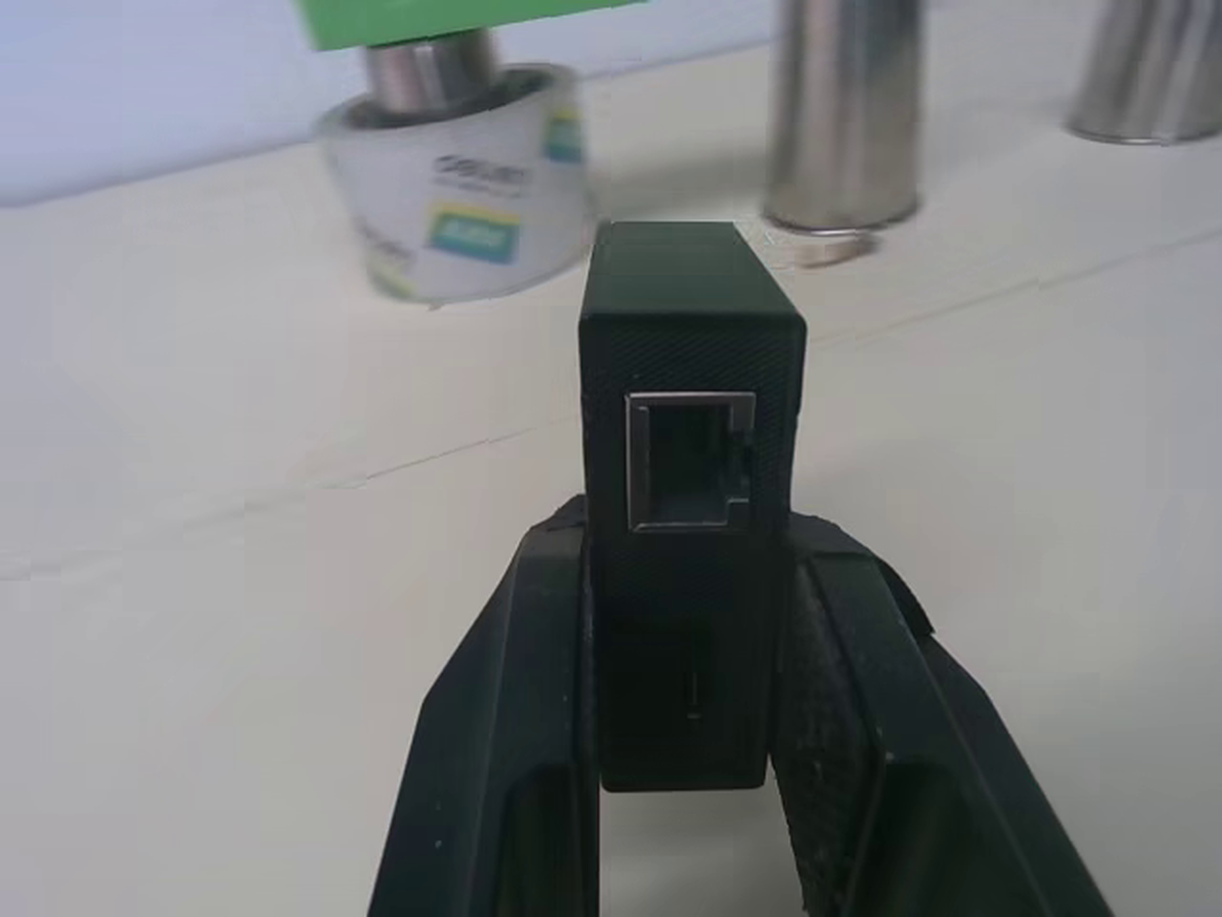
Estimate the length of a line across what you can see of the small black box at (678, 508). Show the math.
Physical size ≈ 2.0 cm
Edges: (587, 508), (789, 508)
Size in pixels = 789 − 587 = 202 px
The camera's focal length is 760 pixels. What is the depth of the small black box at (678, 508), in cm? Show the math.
Depth = focal length × physical size / size in pixels = 760 × 2.0 / 202 = 7.5 cm
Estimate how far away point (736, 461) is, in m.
0.074
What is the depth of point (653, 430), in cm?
7.4
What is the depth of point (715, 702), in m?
0.081
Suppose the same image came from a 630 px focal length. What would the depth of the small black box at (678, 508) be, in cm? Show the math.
Depth = focal length × physical size / size in pixels = 630 × 2.0 / 202 = 6.2 cm
